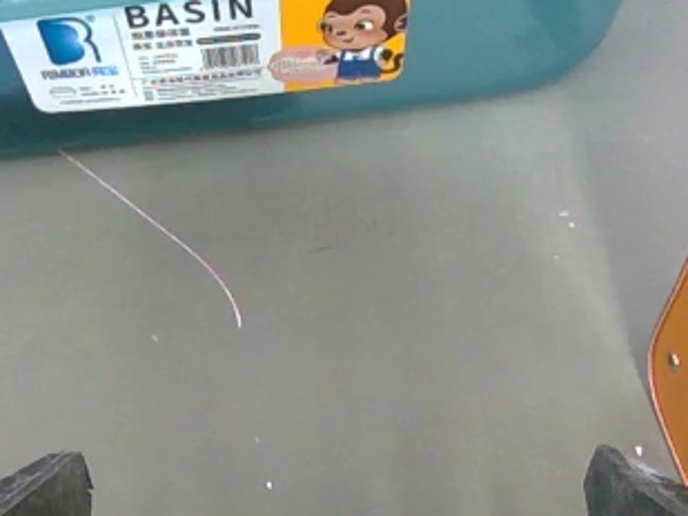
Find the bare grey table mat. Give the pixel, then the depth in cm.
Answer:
274,405, 25.8 centimeters
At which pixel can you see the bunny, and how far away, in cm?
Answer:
bunny not found
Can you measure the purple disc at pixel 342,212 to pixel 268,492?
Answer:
no purple disc in view
